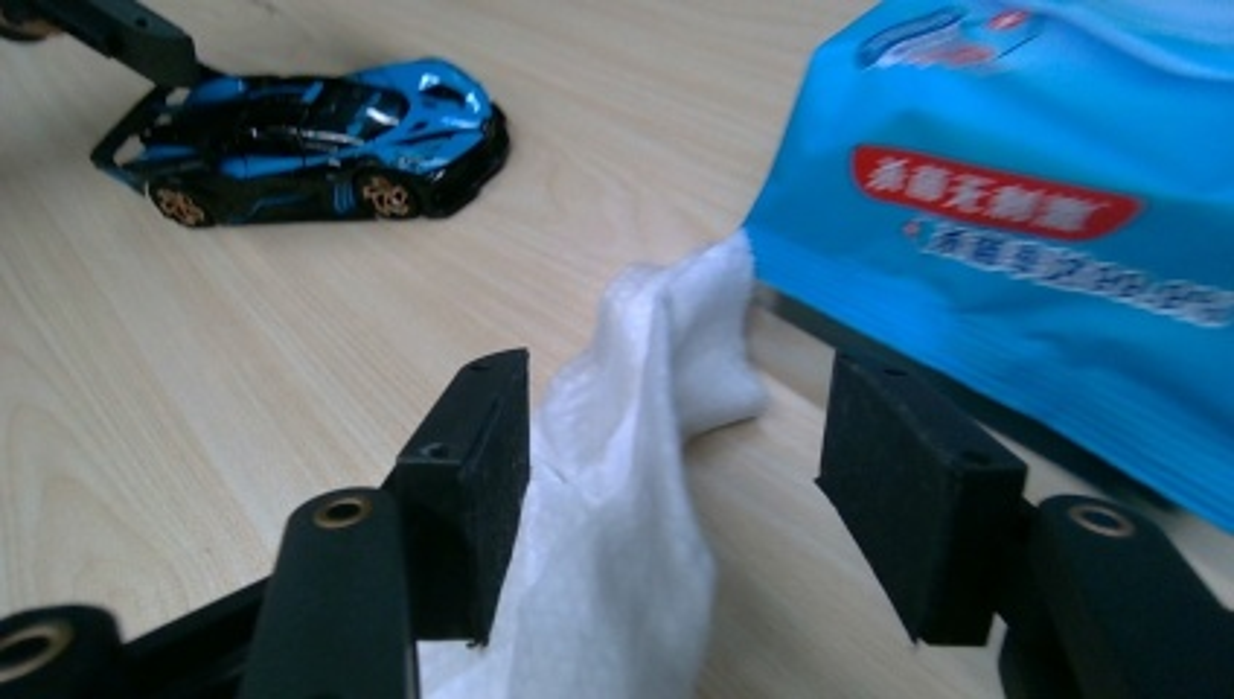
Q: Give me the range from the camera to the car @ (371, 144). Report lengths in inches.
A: Looking through the camera, the car @ (371, 144) is about 8.7 in away.
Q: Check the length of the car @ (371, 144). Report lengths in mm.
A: Tip to tip, the car @ (371, 144) measures about 153 mm.
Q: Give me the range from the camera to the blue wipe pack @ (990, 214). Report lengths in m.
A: Measured from the camera, the blue wipe pack @ (990, 214) is 0.118 m away.
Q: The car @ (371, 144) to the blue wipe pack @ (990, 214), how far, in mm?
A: The distance of the car @ (371, 144) from the blue wipe pack @ (990, 214) is about 192 mm.
